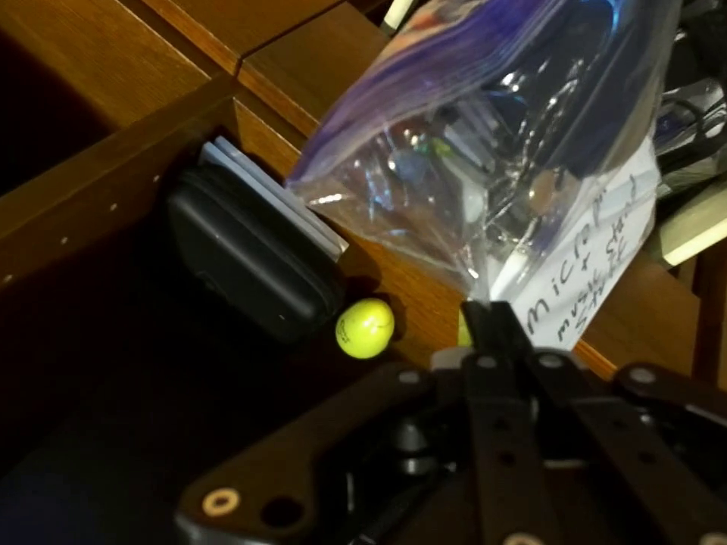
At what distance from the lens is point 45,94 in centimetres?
43.1

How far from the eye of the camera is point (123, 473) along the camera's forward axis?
1.881ft

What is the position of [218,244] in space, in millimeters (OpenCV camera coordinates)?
(-83, -16, 322)

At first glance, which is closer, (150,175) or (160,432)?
(150,175)

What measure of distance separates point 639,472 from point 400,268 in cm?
27.3

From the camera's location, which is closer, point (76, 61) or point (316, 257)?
point (316, 257)

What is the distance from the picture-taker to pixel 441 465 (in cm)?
12.7

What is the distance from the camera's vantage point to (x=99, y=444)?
577mm

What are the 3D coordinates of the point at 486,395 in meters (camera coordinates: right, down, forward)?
(0.024, 0.024, 0.107)

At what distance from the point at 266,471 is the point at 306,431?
0.01m

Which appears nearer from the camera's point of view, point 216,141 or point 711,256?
point 216,141

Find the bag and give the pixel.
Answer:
(459, 159)

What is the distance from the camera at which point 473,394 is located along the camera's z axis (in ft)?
0.36

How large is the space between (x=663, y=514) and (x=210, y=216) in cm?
28.5

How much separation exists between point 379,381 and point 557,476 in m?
0.04

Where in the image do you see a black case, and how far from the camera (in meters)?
(251, 253), 0.319 meters

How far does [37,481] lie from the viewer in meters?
0.54

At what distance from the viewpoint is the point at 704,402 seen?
107 millimetres

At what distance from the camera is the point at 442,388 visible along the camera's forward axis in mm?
125

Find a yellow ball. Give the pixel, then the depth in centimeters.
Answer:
(365, 327), 36.4 centimeters
